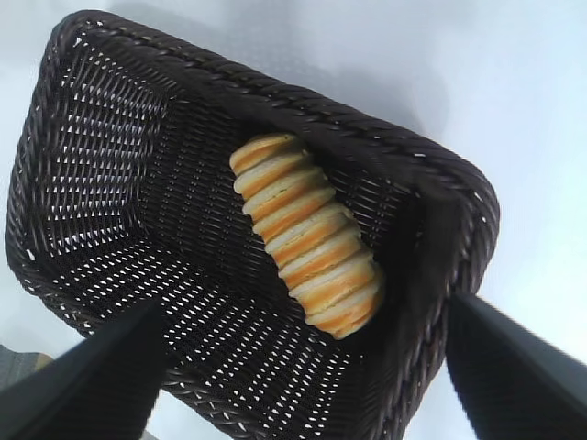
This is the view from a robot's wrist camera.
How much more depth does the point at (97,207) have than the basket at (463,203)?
about 6 in
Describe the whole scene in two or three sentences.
A dark brown woven basket sits at an angle on a pale surface, with one ridged, golden-brown piece of bread inside it. Blurry dark gripper fingers show at the lower left and lower right of the view. Part of something grey and tan is just visible in the bottom left corner.
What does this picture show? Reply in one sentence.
A golden-brown, ridged piece of bread lies in a dark woven basket on a white surface, seen from above.
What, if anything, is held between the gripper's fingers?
The gripper isn't holding anything.
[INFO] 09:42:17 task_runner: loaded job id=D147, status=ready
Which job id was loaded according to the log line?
The job id is D147.
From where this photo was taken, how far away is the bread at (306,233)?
about 12 in
